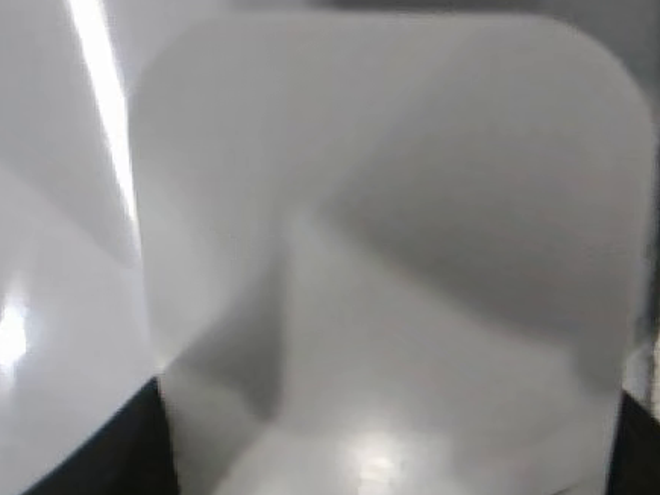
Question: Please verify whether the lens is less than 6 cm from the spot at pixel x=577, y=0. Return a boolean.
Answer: false

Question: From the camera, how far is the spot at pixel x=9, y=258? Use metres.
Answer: ~0.163 m

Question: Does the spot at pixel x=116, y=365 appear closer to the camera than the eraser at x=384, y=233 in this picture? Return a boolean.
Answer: false

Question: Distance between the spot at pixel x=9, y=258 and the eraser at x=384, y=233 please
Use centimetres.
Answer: ~10.2 cm

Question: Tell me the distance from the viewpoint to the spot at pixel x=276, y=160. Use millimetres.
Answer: ~91 mm

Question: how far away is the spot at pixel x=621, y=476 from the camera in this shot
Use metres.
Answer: ~0.089 m

